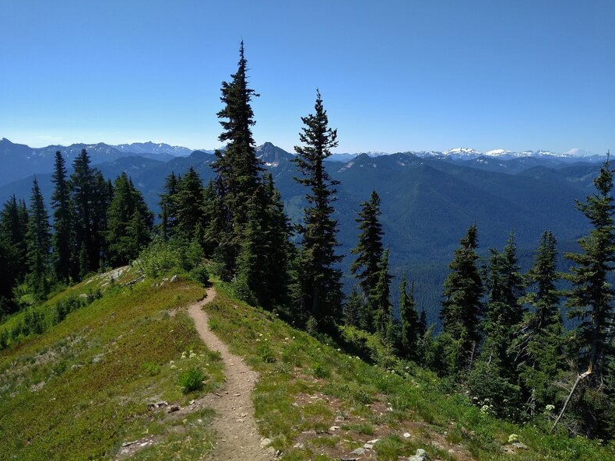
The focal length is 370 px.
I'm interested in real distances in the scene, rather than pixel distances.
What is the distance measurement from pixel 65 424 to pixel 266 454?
7.88 metres

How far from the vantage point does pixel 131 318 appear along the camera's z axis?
23047mm

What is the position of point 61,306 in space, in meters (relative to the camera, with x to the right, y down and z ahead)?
(-21.94, 6.79, 33.11)

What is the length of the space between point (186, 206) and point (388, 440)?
43.4m

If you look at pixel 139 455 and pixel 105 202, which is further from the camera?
pixel 105 202

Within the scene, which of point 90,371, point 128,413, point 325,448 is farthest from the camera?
point 90,371

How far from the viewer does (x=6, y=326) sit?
42013 millimetres

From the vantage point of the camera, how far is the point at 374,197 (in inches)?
1633

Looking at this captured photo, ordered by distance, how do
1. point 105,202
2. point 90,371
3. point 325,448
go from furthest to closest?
point 105,202
point 90,371
point 325,448

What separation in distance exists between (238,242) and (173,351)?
14637 mm

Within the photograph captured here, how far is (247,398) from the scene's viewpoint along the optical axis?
1197 cm

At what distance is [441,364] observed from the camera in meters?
51.3

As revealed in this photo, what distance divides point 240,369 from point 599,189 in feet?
71.0

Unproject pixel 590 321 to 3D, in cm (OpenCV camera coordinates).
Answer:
(1689, 543, 2232)

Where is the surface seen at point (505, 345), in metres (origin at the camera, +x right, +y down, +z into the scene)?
(18.90, 10.99, 35.64)

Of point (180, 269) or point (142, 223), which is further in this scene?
point (142, 223)

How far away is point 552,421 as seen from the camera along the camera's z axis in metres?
19.6

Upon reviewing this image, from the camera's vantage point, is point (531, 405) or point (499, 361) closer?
point (531, 405)

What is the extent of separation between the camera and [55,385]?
1671 cm

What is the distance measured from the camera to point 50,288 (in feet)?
175

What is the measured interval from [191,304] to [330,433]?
608 inches

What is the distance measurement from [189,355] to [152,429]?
5145 mm

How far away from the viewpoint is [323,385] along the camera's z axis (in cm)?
1272
